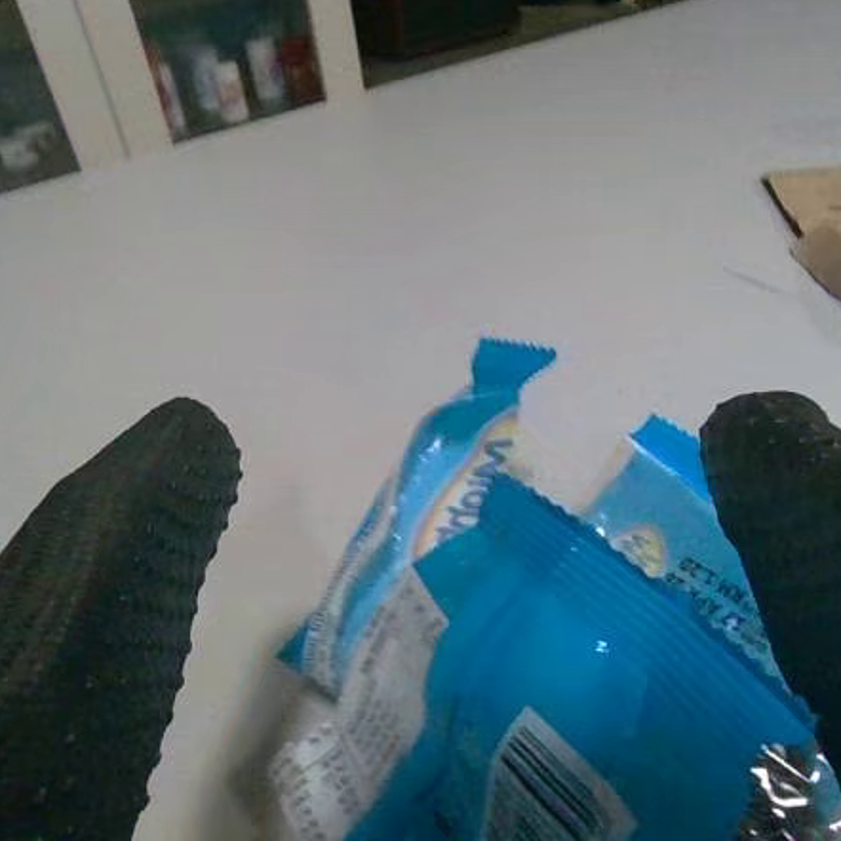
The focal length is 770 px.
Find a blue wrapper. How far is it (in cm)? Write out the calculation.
Location: (430, 499)
Opposite edges: (320, 685), (525, 344)
Size in pixels = √((525 − 320)² + (685 − 344)²) = 398 px
Physical size ≈ 8.5 cm
Distance from the camera = focal length × physical size / size in pixels = 770 × 8.5 / 398 = 16.4 cm
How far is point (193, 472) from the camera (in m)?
0.089
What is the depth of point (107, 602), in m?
0.067
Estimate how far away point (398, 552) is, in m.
0.154
